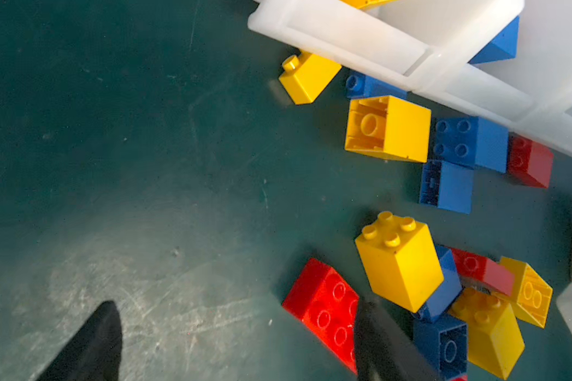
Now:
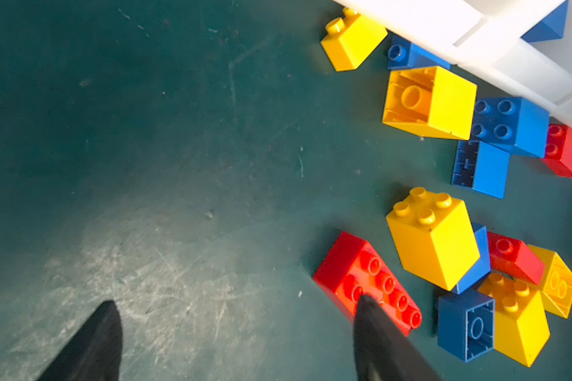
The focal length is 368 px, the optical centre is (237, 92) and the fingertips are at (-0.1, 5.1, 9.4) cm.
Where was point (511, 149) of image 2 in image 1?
[473, 166]
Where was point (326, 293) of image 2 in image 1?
[296, 320]
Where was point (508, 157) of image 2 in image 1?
[473, 173]
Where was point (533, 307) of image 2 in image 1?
[506, 319]
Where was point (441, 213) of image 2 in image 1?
[405, 236]
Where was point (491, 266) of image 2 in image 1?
[461, 283]
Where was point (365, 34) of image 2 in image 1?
[319, 69]
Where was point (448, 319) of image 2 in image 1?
[423, 341]
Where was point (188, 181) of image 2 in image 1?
[153, 221]
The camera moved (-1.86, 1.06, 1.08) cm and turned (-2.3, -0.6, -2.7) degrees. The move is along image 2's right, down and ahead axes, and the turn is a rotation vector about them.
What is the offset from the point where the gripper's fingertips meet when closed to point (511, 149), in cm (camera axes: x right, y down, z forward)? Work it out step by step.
Match in image 1: (473, 166)
Lens distortion: small
Without the rotation = (473, 166) rotated by (2.3, 0.6, 2.7) degrees = (473, 162)
Parallax in x = 473 - 511 = -38 px
Pixels from centre = 473 - 237 = 236 px
Depth = (focal length * move right - pixels from centre * move ahead) / parallax = (368 * (-1.86) - 236 * 1.08) / (-38) = (-684.48 - 254.88) / (-38) = -939.36 / (-38) = 24.7 cm
Right of the camera ≈ 18.4 cm
Down from the camera ≈ 3.5 cm
Offset = (right, down, depth) - fingertips = (18.4, 3.5, 24.7) - (-0.1, 5.1, 9.4) = (18.5, -1.6, 15.3) cm
If I closed now, would that point be between the fingertips? no
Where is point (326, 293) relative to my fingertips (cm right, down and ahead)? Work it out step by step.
Match in image 1: (296, 320)
Lens distortion: small
Without the rotation = (296, 320) rotated by (2.3, 0.6, 2.7) degrees = (288, 303)
Parallax in x = 288 - 326 = -38 px
Pixels from centre = 288 - 237 = 51 px
Depth = (focal length * move right - pixels from centre * move ahead) / parallax = (368 * (-1.86) - 51 * 1.08) / (-38) = (-684.48 - 55.08) / (-38) = -739.56 / (-38) = 19.5 cm
Right of the camera ≈ 4.7 cm
Down from the camera ≈ 10.0 cm
Offset = (right, down, depth) - fingertips = (4.7, 10.0, 19.5) - (-0.1, 5.1, 9.4) = (4.8, 4.9, 10.1) cm
If I closed now, would that point be between the fingertips? no
